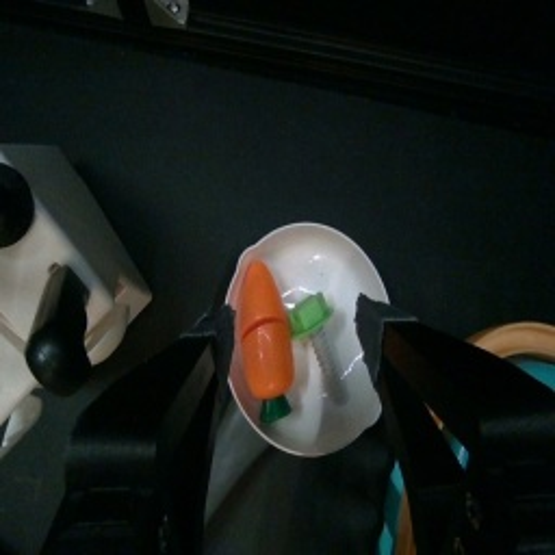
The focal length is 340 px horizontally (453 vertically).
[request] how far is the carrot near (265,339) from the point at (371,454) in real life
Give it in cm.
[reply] 9 cm
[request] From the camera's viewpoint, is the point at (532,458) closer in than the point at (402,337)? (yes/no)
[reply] Yes
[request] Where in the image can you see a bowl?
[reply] (328,252)
